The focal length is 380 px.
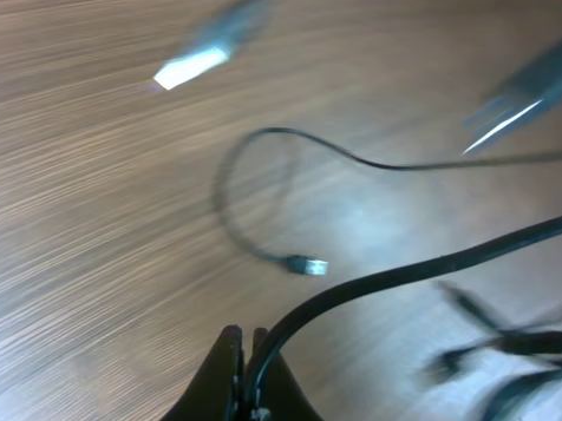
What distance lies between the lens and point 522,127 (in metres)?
0.52

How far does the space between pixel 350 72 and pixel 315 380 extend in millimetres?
301

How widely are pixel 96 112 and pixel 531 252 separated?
491 millimetres

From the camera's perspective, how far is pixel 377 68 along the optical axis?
16.71 inches

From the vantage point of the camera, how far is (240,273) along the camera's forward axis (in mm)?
308

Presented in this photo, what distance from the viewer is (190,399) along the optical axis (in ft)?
0.19

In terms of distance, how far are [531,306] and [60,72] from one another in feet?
1.73

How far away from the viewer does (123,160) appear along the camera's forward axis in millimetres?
285

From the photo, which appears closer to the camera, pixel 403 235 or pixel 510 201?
pixel 403 235

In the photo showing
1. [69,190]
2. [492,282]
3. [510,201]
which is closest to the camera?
[69,190]

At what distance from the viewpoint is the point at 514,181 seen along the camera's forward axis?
0.49 metres

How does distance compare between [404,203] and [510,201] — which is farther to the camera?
[510,201]

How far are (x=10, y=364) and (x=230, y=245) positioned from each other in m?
0.17

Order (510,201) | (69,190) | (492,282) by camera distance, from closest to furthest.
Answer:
(69,190)
(492,282)
(510,201)

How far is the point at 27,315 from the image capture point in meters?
0.24

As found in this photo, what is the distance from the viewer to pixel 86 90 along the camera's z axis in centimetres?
28.4

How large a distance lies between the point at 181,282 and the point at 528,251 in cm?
40.7

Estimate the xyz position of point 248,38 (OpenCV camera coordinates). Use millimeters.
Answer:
(-31, -163, 359)

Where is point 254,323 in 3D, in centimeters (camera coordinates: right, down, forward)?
(-2.2, 9.0, 30.5)

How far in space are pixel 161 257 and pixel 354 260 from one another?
176 millimetres

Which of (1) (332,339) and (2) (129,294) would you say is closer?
(2) (129,294)

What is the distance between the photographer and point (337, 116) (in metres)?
0.39

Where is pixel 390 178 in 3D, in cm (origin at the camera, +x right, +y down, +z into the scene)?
(11.0, -3.2, 39.9)
